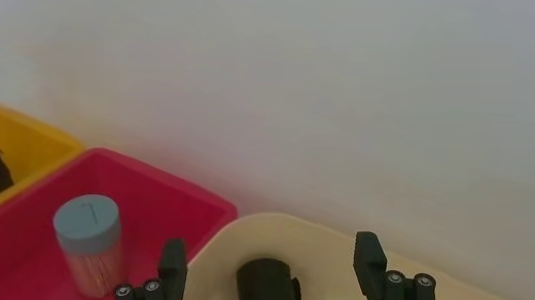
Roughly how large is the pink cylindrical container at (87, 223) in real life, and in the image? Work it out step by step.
Real size ~ 8.8 cm
Edges: (80, 196), (105, 295)
Size in the image = sqrt((105 - 80)**2 + (295 - 196)**2) = 102 px
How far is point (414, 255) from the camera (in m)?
0.353
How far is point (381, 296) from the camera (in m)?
0.145
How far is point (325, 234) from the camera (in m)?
0.334
